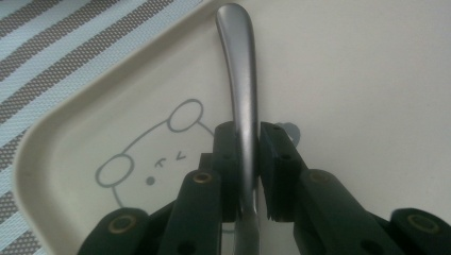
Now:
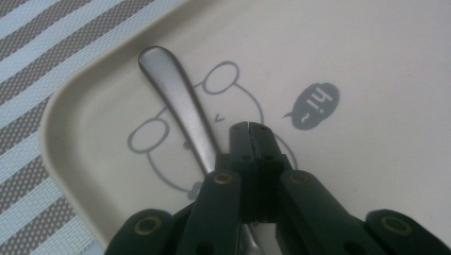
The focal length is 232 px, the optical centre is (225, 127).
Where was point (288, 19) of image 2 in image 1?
[256, 56]
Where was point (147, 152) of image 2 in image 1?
[113, 186]
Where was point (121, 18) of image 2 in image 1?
[95, 52]
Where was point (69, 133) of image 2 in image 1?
[42, 167]
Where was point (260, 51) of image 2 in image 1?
[225, 89]
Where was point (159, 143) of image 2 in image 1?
[124, 179]
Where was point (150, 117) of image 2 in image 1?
[117, 153]
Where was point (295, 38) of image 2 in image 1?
[261, 76]
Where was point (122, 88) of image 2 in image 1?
[92, 124]
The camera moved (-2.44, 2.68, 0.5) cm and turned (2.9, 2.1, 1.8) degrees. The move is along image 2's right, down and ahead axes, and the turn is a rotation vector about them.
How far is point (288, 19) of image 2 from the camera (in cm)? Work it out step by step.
Same point in image 1: (256, 56)
Lens distortion: small
With the camera's turn undone = (256, 56) rotated by (-2.9, -2.1, -1.8) degrees = (245, 68)
Parallax in y = 68 − 19 = 49 px
Pixels from centre = 68 − 127 = -59 px
Depth = (focal length × move down − pixels from centre × move ahead) / parallax = (232 × 2.68 − (-59) × 0.5) / 49 = (621.76 − (-29.5)) / 49 = 651.26 / 49 = 13.3 cm
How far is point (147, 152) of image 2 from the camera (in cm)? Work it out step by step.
Same point in image 1: (113, 186)
Lens distortion: small
With the camera's turn undone = (113, 186) rotated by (-2.9, -2.1, -1.8) degrees = (103, 204)
Parallax in y = 204 − 152 = 52 px
Pixels from centre = 204 − 127 = 77 px
Depth = (focal length × move down − pixels from centre × move ahead) / parallax = (232 × 2.68 − 77 × 0.5) / 52 = (621.76 − 38.5) / 52 = 583.26 / 52 = 11.2 cm
